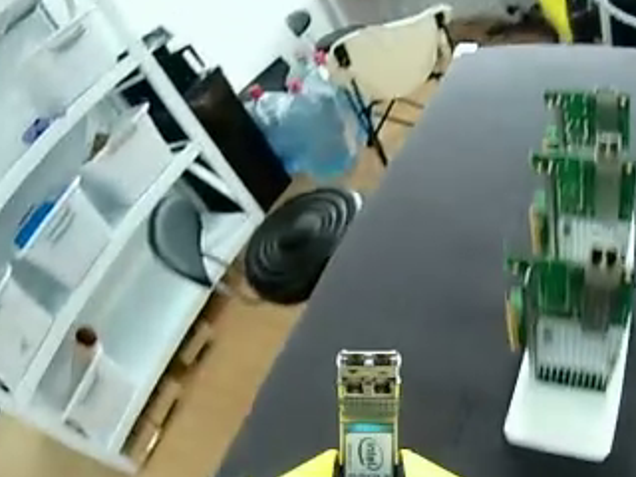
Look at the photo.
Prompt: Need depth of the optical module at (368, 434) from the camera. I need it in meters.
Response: About 0.094 meters.

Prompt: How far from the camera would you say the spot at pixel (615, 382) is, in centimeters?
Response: The camera is 22.7 centimeters from the spot at pixel (615, 382).

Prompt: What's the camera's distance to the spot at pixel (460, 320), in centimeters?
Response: I'd say 33.2 centimeters.

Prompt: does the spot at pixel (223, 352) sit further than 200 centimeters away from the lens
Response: No

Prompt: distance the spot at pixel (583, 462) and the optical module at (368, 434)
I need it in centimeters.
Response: ~22.1 centimeters

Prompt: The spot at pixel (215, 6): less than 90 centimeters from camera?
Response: No

